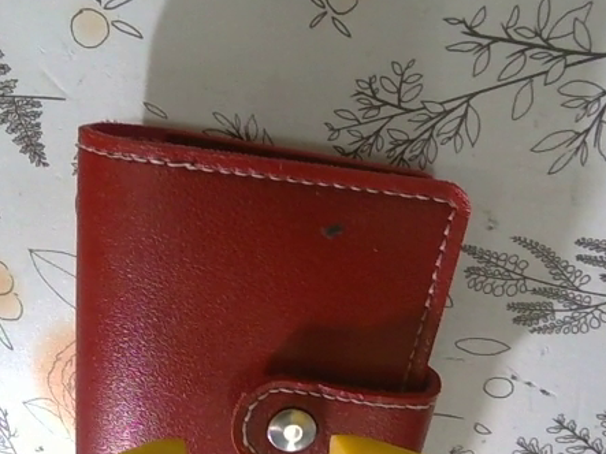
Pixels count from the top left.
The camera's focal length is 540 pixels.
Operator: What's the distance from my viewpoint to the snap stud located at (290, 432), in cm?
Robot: Close to 10.4 cm.
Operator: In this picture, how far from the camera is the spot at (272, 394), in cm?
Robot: 10.3 cm from the camera.
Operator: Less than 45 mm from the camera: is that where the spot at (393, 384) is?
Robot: no
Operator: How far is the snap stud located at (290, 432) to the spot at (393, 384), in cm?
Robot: Looks like 2.3 cm.
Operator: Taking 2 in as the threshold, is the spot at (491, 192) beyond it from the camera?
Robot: yes
